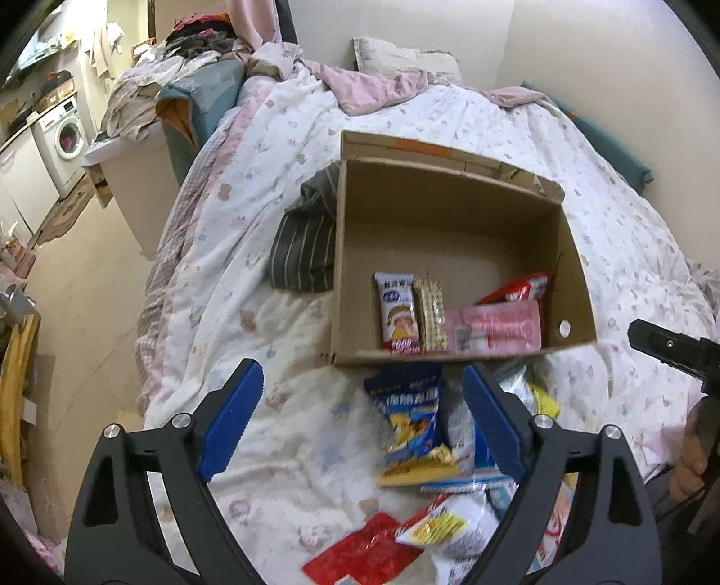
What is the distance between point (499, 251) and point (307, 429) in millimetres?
331

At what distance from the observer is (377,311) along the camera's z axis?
0.988 feet

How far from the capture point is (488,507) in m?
0.146

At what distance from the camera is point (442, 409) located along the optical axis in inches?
8.21

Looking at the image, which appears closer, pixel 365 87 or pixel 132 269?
pixel 365 87

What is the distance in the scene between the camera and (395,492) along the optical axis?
194 millimetres

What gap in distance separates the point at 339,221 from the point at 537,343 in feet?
0.791

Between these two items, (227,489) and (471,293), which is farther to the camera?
(471,293)

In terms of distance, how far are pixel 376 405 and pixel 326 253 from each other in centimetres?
17.7

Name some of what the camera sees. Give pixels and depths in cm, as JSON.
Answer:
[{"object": "blue packet", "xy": [412, 416], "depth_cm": 19.7}, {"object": "cardboard box", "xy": [356, 252], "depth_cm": 32.6}, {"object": "striped grey cloth", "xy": [304, 243], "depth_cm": 31.1}, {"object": "pink packet", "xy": [500, 326], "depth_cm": 27.5}, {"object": "white snack bar", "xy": [398, 313], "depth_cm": 29.0}, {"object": "beige wafer pack", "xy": [430, 315], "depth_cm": 29.7}]

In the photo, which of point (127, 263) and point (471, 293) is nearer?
point (471, 293)

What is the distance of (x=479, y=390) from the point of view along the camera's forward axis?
8.8 cm

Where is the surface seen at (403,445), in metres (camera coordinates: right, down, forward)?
(0.032, 0.121, 0.188)

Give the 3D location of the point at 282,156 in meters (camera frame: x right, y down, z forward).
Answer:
(-0.137, -0.229, 0.431)

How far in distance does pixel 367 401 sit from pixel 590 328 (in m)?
0.257

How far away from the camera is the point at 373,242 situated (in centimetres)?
33.4

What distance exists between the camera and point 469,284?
33.0 centimetres

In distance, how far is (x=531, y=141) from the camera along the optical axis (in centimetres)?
75.8
